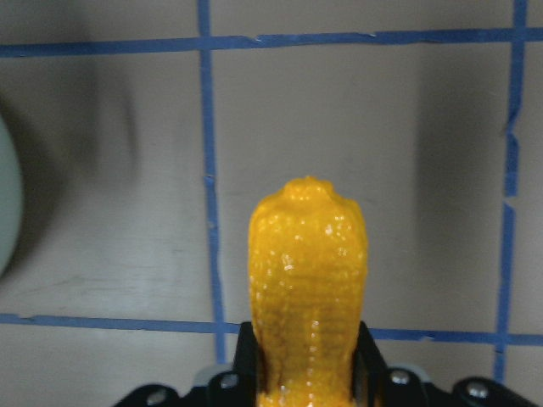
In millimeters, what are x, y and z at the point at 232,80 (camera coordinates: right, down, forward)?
(-34, -95, 309)

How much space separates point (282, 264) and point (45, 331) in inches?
13.08

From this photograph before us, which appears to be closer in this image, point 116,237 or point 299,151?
point 299,151

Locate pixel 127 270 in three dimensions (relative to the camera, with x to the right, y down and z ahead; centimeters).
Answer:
(-13.0, 6.1, 34.3)

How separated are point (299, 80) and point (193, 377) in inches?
10.82

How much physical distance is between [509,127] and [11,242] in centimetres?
40.6

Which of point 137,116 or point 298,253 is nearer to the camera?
point 298,253

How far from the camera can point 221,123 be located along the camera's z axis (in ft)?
1.034

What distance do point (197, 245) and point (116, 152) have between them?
0.337ft

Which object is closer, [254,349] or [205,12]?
[254,349]

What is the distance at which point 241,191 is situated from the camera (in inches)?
12.70

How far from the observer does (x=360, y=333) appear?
144mm

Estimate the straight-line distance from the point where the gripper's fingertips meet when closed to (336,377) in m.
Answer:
0.028

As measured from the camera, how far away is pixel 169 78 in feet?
1.027

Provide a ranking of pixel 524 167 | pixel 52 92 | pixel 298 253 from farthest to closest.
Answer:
pixel 52 92
pixel 524 167
pixel 298 253

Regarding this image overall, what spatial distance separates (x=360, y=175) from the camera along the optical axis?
0.311 m

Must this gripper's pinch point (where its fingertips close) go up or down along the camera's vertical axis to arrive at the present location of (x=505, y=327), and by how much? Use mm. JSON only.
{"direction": "down", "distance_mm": 44}

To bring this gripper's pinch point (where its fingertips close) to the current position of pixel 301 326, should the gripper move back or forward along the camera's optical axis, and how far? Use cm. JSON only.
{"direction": "back", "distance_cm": 2.9}

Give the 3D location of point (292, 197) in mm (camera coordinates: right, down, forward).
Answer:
(6, -1, 138)

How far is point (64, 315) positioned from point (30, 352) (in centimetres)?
5.4

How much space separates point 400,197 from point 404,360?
5.55 inches

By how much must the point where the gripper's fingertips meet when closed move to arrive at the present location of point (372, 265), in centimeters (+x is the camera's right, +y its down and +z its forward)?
(6.7, -0.7, 16.1)

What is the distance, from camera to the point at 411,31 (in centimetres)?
29.1

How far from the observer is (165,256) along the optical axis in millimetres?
338

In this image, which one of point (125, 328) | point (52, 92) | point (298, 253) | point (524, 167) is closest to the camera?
point (298, 253)

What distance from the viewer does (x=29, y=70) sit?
322 millimetres

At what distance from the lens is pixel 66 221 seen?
1.119 ft
